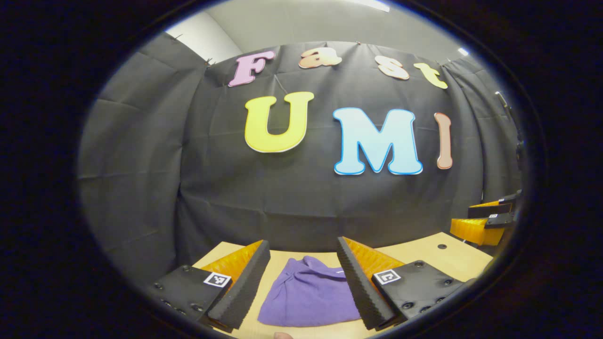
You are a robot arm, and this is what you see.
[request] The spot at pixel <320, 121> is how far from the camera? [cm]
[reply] 67.7 cm, roughly.
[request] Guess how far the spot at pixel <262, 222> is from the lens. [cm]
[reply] Estimated at 67.6 cm.
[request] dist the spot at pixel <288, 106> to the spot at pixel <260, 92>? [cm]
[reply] Roughly 22.5 cm in a straight line.
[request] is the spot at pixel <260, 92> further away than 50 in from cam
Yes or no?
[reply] no
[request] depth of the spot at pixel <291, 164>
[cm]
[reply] Its depth is about 67.6 cm.
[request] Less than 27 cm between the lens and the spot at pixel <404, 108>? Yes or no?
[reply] no
